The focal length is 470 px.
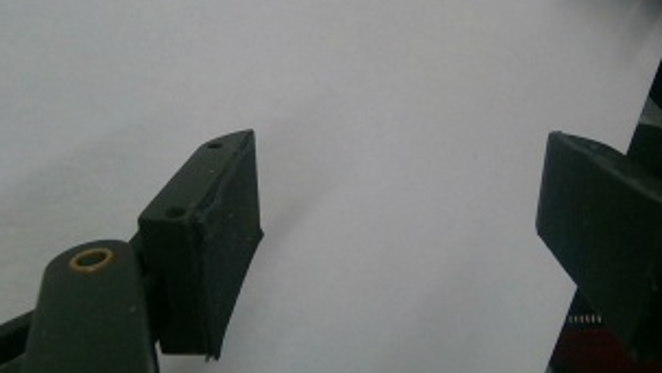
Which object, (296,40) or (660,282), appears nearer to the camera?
(660,282)

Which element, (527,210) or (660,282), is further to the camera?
(527,210)

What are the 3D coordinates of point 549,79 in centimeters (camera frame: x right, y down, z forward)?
(11.9, -5.8, 24.8)

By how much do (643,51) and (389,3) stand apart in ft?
0.68

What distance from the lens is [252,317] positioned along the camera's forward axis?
5.51 inches

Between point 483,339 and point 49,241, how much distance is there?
14.1 centimetres

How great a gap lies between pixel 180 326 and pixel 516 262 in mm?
150

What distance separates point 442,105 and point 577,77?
111 millimetres

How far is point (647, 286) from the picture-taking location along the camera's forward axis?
0.234 feet

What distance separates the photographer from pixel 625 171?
0.08 m

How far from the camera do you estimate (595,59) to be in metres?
0.28

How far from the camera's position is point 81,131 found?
0.14m

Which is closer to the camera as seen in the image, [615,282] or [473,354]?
[615,282]

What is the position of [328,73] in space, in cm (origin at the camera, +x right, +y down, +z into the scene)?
(-0.1, -4.5, 18.6)

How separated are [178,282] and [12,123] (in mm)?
93

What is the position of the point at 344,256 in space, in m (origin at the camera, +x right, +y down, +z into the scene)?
(0.005, 0.023, 0.159)

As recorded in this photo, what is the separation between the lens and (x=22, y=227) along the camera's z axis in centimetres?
12.5

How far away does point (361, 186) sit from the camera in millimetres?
173

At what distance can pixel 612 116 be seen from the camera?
0.858 ft

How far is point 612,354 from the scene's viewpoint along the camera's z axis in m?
0.21

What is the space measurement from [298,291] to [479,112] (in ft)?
0.40

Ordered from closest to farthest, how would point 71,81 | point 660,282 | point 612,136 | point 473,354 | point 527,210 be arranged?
point 660,282
point 71,81
point 473,354
point 527,210
point 612,136

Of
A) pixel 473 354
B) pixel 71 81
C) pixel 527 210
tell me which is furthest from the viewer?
pixel 527 210
